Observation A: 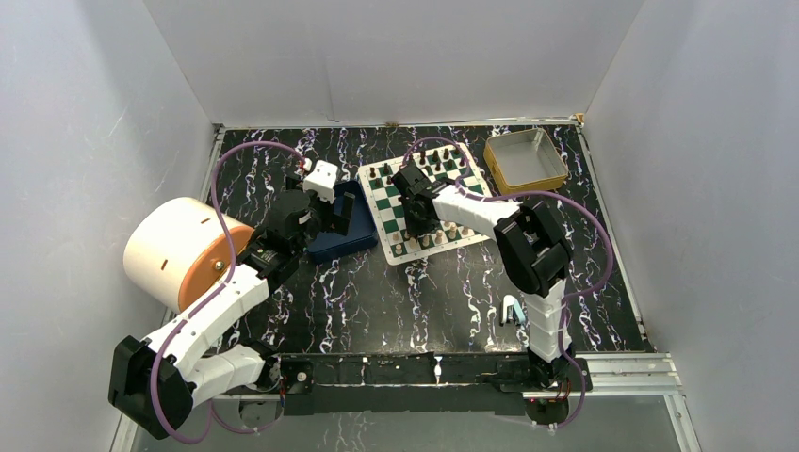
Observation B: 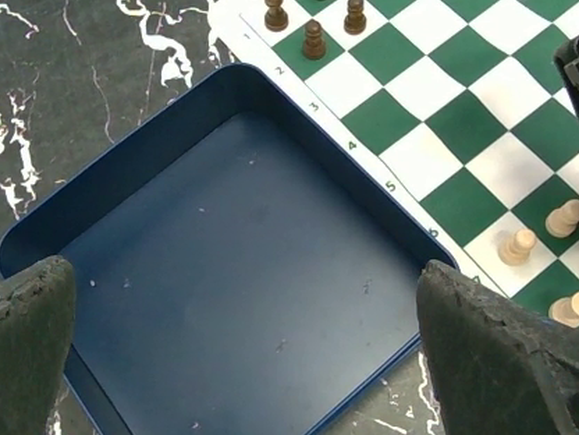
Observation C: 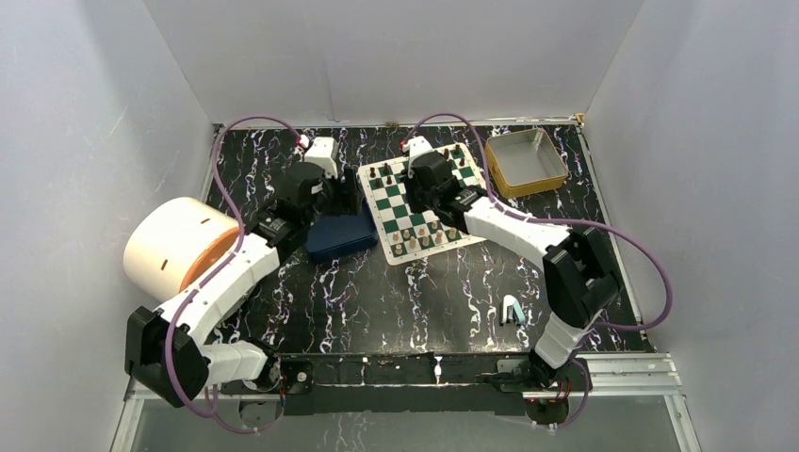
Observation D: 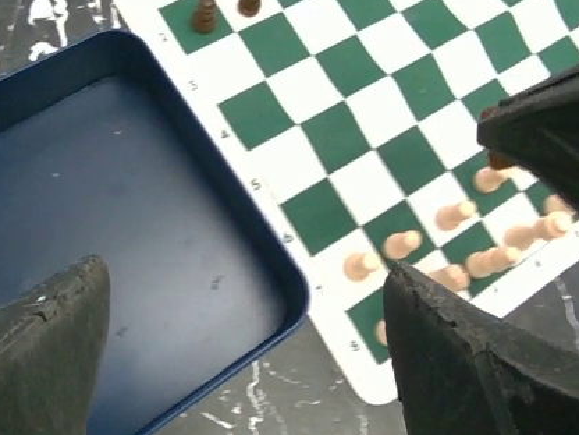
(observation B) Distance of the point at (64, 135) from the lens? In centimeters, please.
Measured from the camera, the point at (64, 135) is 40 centimetres away.
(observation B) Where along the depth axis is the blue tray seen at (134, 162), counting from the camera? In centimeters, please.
By my estimate, the blue tray seen at (134, 162) is 35 centimetres from the camera.
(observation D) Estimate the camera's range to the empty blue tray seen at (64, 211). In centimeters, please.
The empty blue tray seen at (64, 211) is at a depth of 33 centimetres.
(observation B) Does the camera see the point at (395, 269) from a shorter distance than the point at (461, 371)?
no
